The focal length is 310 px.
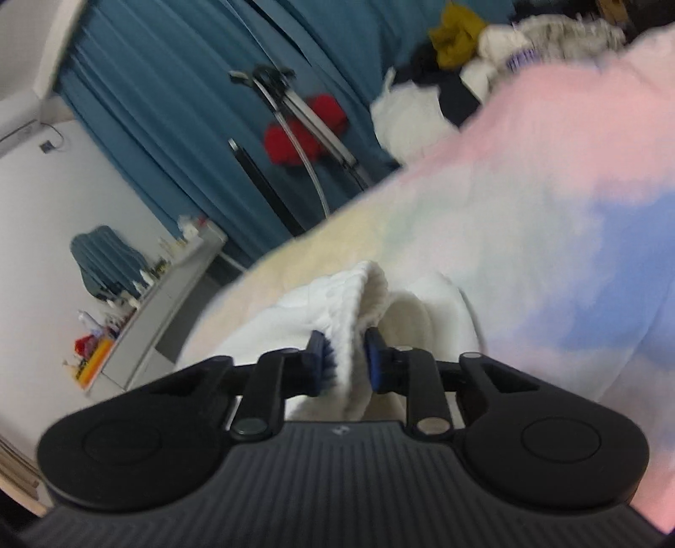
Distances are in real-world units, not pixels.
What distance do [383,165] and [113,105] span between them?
172.5 centimetres

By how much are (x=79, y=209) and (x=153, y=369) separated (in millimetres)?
1169

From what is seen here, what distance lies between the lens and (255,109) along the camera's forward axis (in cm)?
130.3

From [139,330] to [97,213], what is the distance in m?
0.919

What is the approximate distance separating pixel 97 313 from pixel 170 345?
58.0 centimetres

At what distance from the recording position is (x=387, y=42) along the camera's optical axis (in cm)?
103.9

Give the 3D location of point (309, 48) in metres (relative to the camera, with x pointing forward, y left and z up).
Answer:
(1.090, 0.149, 0.959)

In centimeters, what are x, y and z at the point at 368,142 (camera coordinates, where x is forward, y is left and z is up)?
(132.2, -10.5, 58.4)

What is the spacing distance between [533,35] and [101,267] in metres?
2.290

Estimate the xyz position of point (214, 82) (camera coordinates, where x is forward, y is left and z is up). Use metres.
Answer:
(1.237, 0.636, 0.931)

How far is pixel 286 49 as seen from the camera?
1.112 metres

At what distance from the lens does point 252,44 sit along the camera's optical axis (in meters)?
1.112

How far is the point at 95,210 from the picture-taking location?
152.9 centimetres

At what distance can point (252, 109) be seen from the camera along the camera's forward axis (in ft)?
4.281

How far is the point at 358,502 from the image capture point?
0.135ft

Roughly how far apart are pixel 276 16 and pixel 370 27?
41.3cm

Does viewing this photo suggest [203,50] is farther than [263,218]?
No

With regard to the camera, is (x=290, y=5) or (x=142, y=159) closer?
(x=290, y=5)

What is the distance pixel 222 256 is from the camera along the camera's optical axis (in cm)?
177.2

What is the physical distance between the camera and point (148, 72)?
3.943ft

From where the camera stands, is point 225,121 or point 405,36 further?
point 225,121
